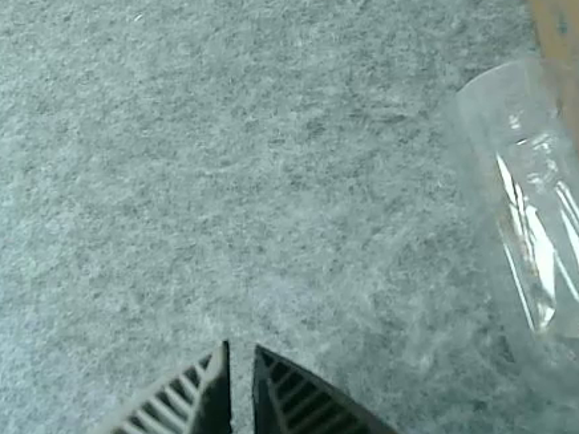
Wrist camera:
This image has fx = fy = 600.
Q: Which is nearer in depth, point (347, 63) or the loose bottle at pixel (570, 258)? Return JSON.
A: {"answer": "loose bottle at pixel (570, 258)"}
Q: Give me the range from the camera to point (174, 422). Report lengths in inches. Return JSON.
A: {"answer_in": 3.9}
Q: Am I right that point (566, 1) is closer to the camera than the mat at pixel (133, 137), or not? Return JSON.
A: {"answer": true}
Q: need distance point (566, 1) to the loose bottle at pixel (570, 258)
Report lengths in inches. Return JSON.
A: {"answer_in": 3.6}
